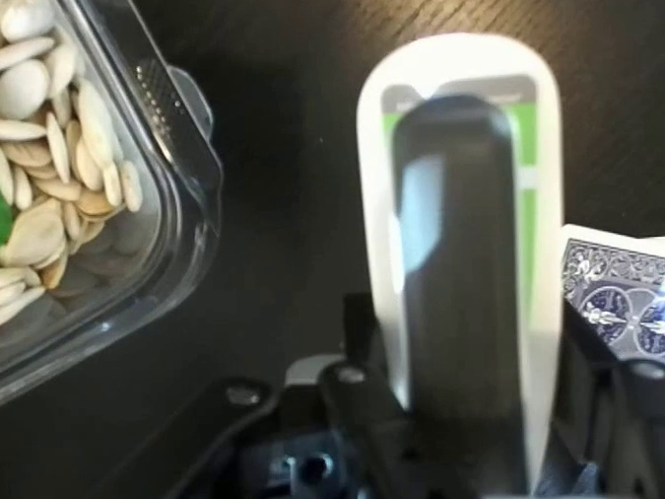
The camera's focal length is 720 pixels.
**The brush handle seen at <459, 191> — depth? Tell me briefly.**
I'd estimate 139 mm.

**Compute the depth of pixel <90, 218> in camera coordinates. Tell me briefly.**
Roughly 189 mm from the viewpoint.

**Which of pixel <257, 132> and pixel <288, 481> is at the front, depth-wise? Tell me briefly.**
Pixel <288, 481> is closer.

